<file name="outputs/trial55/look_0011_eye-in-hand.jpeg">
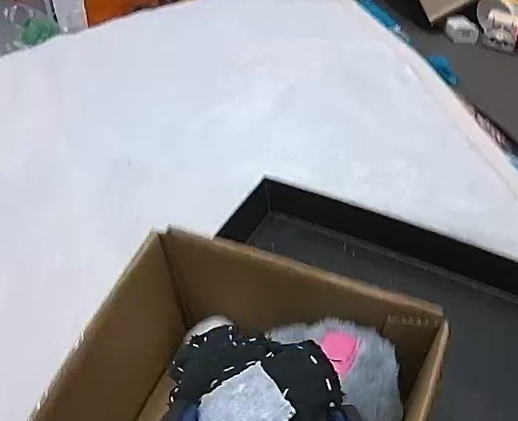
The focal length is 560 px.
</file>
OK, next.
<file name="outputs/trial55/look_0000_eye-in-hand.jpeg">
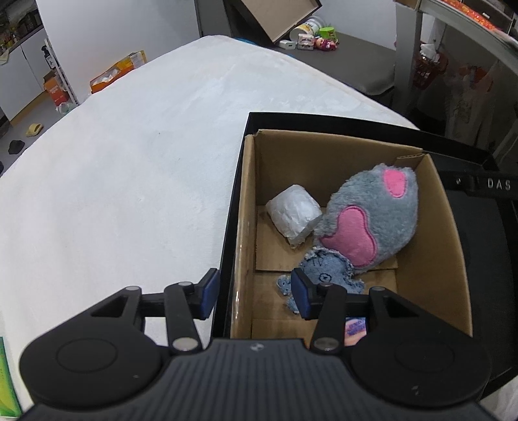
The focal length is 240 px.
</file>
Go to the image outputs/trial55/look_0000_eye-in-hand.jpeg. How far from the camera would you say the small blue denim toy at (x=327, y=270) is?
178mm
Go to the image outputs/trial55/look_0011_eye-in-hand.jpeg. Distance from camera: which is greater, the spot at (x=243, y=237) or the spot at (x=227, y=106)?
The spot at (x=227, y=106)
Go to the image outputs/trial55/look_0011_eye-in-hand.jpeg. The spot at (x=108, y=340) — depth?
256mm
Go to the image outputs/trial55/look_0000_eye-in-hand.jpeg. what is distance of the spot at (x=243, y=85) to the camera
379mm
